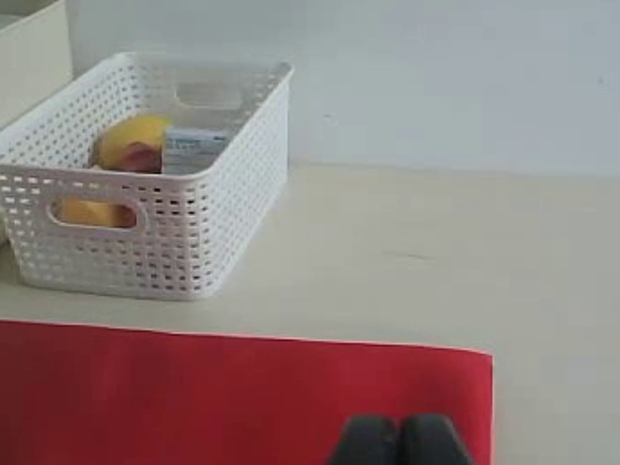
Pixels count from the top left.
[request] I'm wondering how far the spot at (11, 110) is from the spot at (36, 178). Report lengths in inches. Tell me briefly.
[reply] The Euclidean distance from the spot at (36, 178) to the spot at (11, 110) measures 3.6 inches.
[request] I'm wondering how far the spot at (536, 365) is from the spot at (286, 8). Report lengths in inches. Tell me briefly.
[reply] The Euclidean distance from the spot at (286, 8) to the spot at (536, 365) measures 13.4 inches.
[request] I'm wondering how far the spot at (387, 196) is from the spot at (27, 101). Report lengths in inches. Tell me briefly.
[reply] The Euclidean distance from the spot at (27, 101) to the spot at (387, 196) measures 10.2 inches.
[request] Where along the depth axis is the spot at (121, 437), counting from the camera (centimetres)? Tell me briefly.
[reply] The distance from the camera to the spot at (121, 437) is 43.5 centimetres.
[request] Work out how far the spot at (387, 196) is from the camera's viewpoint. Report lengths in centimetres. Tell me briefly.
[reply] In camera coordinates, the spot at (387, 196) has a depth of 67.4 centimetres.
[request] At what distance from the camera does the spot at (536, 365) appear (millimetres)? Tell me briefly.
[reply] The camera is separated from the spot at (536, 365) by 483 millimetres.
